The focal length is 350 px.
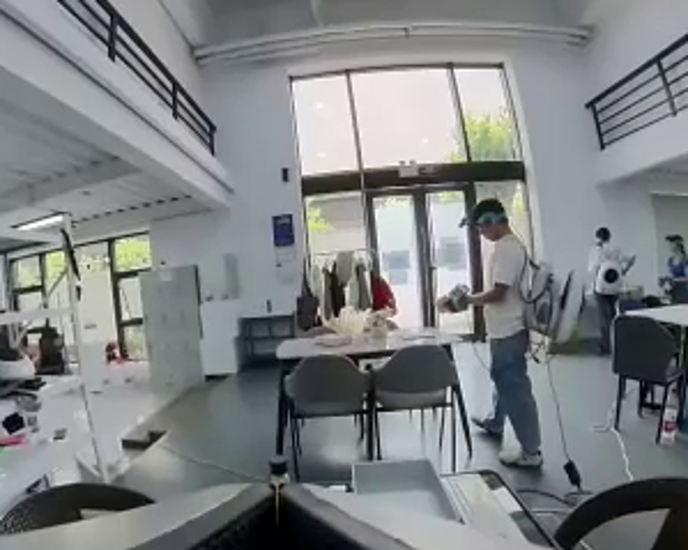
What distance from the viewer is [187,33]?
168.17 inches

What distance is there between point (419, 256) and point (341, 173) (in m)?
1.666

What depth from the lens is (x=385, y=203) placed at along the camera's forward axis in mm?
5194

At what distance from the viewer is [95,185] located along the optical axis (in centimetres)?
304.9

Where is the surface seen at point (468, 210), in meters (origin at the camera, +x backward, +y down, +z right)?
(-5.234, -0.974, 1.867)

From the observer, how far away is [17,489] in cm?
96.3

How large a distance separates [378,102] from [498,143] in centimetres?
193.8

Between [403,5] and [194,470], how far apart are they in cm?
634.9

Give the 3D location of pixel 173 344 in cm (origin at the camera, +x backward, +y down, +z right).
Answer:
(-437.6, 94.0, -235.1)

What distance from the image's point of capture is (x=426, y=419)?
263.1cm

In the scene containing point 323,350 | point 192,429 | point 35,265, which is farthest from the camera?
point 35,265

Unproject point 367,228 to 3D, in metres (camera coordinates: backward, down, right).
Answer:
(-5.142, -0.673, 0.340)

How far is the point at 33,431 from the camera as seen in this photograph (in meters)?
1.479

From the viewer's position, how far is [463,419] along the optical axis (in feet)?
6.687

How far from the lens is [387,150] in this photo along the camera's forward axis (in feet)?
17.109

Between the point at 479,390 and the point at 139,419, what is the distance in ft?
11.570

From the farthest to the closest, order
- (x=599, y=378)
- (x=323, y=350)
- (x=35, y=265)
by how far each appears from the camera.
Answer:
(x=35, y=265), (x=599, y=378), (x=323, y=350)

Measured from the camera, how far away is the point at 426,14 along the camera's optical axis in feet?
15.516

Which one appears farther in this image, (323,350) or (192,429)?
(192,429)

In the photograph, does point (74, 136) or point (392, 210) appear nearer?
point (74, 136)

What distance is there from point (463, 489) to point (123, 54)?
12.978 ft

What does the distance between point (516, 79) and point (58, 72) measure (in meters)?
5.792
